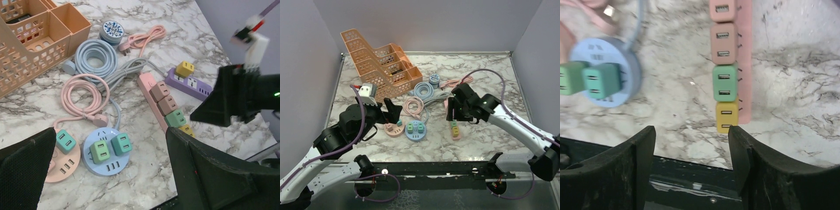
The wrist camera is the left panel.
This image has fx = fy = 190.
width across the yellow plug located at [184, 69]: 5.0 centimetres.
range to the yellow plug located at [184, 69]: 55.6 centimetres.
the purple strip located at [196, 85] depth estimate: 60.0 centimetres.
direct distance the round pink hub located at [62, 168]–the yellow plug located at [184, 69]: 42.4 centimetres.
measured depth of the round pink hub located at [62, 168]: 37.9 centimetres.
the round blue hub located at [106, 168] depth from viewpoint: 40.8 centimetres.
